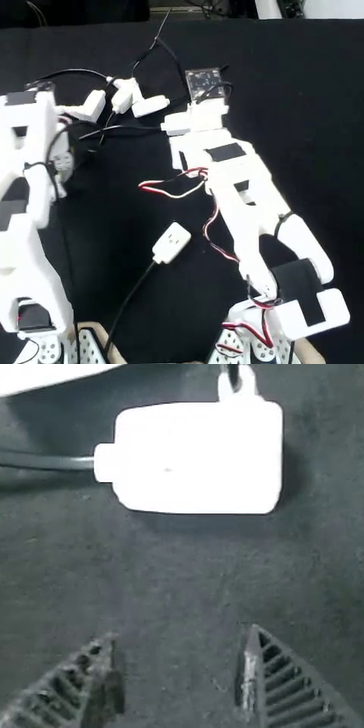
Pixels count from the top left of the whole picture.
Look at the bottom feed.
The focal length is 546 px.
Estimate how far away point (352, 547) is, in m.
0.168
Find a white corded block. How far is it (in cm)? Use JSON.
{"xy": [197, 458], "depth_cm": 15.6}
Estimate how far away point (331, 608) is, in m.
0.167
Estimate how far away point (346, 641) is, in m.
0.165
